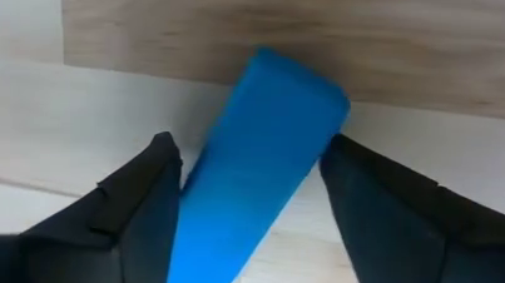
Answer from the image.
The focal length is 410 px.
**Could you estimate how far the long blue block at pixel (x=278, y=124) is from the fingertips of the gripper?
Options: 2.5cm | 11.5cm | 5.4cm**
2.5cm

